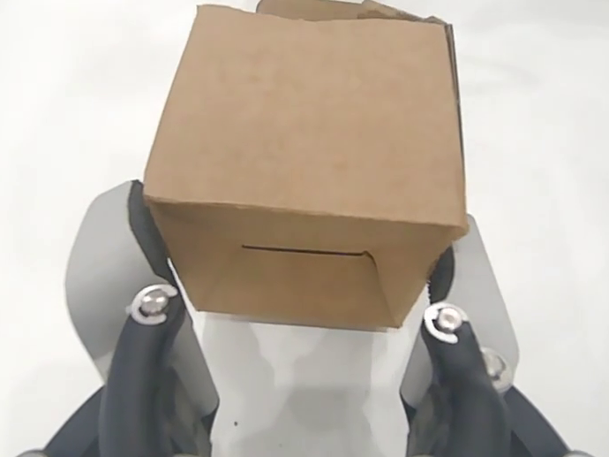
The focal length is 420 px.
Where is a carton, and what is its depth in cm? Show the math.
Pixel: (308, 115)
Edge pixels: (151, 150), (464, 173)
Size in the image = sqrt((464 - 151)**2 + (173 - 150)**2) = 314 px
Physical size ~ 7.6 cm
Depth = focal length * physical size / size in the image = 420 * 7.6 / 314 = 10.2 cm
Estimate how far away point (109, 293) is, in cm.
8.9
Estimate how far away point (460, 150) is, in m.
0.106
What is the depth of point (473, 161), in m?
0.217
